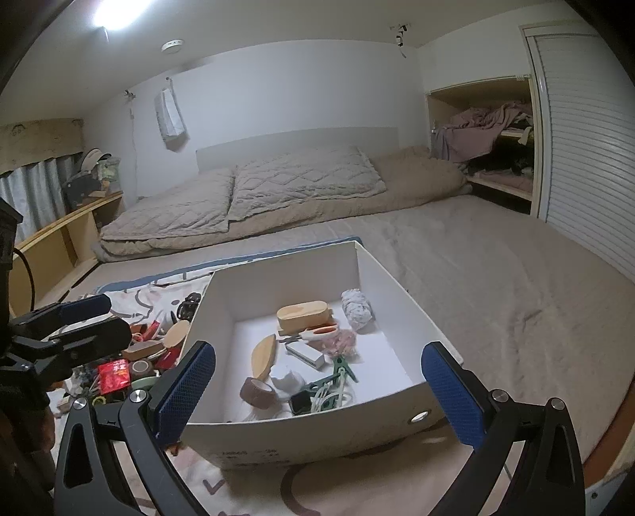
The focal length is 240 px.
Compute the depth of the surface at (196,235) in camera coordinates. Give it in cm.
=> That's 89.8cm.
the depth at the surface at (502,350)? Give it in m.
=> Roughly 0.295m.
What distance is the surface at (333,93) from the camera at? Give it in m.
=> It's about 1.064m away.
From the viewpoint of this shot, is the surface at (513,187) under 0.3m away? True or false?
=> false
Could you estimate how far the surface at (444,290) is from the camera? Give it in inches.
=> The surface at (444,290) sits about 18.3in away.
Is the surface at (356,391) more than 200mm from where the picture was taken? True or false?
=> true
